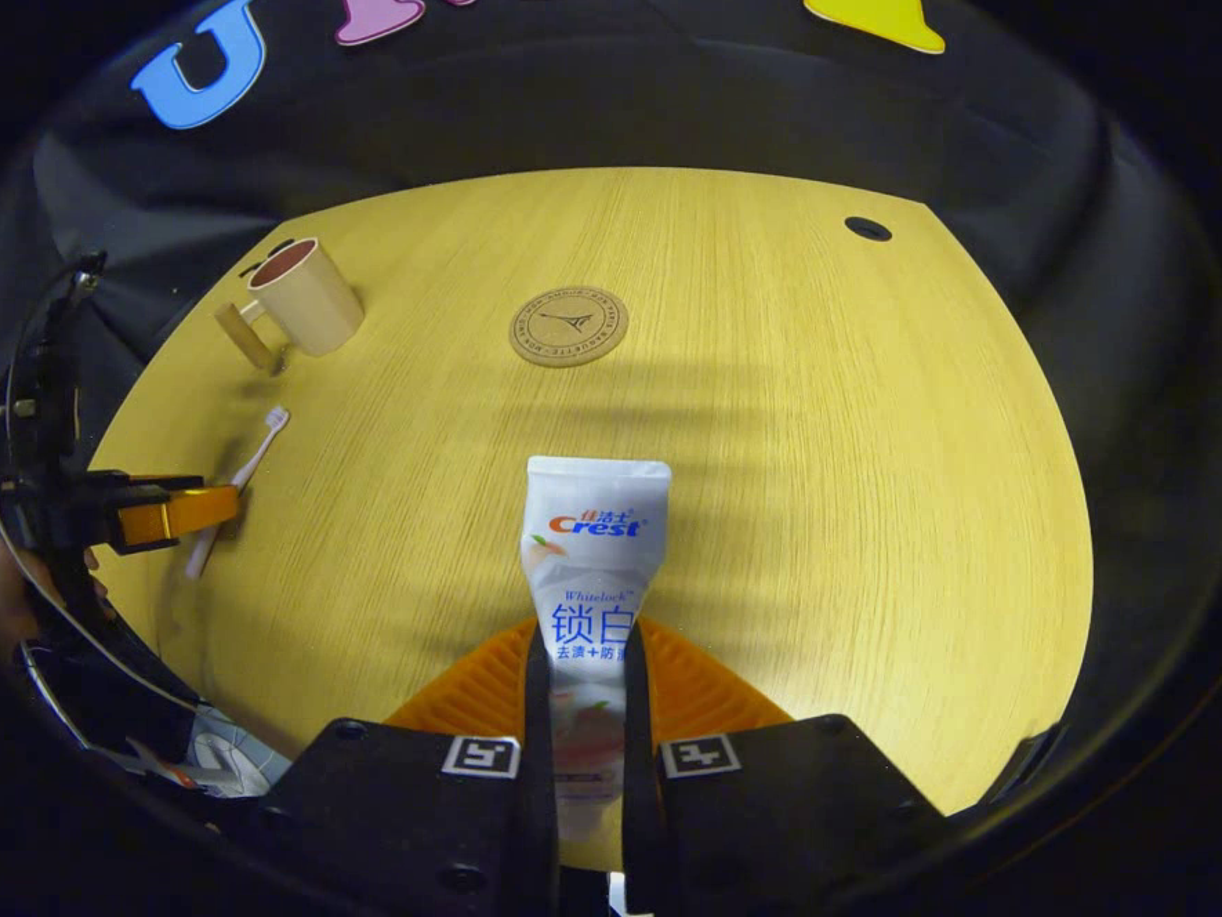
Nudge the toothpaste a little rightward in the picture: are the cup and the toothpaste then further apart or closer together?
Further apart

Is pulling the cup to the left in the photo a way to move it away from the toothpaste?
Yes

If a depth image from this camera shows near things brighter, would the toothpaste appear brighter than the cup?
Yes

